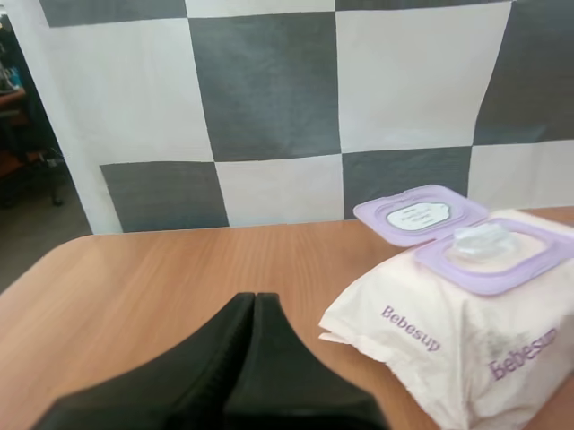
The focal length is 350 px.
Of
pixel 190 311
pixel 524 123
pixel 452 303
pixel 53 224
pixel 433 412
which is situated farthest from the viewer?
pixel 53 224

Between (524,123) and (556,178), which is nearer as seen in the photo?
(524,123)

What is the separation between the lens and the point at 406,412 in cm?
22.8

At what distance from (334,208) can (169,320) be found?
235mm

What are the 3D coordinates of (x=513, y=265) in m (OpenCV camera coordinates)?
(0.148, 0.035, 0.233)

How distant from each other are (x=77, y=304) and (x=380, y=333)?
30.9 cm

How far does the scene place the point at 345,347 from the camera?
28.0 cm

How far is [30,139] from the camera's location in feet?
8.111

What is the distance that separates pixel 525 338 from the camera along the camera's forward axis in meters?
0.188

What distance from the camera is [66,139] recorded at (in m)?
0.442

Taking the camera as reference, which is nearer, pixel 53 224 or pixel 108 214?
pixel 108 214

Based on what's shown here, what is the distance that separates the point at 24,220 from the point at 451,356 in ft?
8.898

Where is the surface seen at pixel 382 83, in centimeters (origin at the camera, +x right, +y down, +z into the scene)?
(9.7, -14.3, 37.9)

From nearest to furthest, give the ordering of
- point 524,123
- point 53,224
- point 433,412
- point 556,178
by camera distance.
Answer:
point 433,412, point 524,123, point 556,178, point 53,224

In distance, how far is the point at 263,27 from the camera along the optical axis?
1.188 ft

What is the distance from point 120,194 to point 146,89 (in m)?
0.151

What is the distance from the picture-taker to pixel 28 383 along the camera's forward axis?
27.8cm

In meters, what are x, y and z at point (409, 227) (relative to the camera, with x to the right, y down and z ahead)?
(0.097, 0.011, 0.292)

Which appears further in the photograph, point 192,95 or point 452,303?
point 192,95

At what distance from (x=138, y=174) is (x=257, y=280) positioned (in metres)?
0.222

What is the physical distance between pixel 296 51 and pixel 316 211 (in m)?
0.192

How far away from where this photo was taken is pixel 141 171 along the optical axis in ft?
1.478

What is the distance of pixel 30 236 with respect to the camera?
2.036 metres
